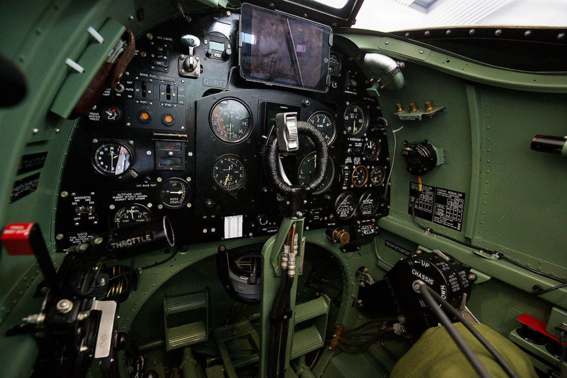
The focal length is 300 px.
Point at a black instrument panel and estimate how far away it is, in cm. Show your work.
Location: (216, 143)
Edge pixels: (69, 152), (384, 137)
Span in pixels = √((384 − 69)² + (152 − 137)²) = 315 px
Real span ≈ 64.1 cm
Distance from the camera = focal length × real span / span in pixels = 300 × 64.1 / 315 = 61.0 cm
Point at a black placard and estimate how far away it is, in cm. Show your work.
Location: (438, 205)
Edge pixels: (409, 193), (462, 215)
Span in pixels = √((462 − 409)² + (215 − 193)²) = 57 px
Real span ≈ 14.1 cm
Distance from the camera = focal length × real span / span in pixels = 300 × 14.1 / 57 = 74.2 cm
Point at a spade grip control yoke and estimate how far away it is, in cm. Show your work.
Location: (287, 146)
Edge pixels: (292, 112), (298, 216)
Span in pixels = √((298 − 292)² + (216 − 112)²) = 104 px
Real span ≈ 19.8 cm
Distance from the camera = focal length × real span / span in pixels = 300 × 19.8 / 104 = 57.1 cm
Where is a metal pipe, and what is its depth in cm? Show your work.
Location: (385, 67)
Edge pixels: (364, 55), (405, 82)
Span in pixels = √((405 − 364)² + (82 − 55)²) = 49 px
Real span ≈ 11.0 cm
Distance from the camera = focal length × real span / span in pixels = 300 × 11.0 / 49 = 67.3 cm
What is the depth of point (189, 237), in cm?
63.2
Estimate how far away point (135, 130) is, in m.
0.559
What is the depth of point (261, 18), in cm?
59.7
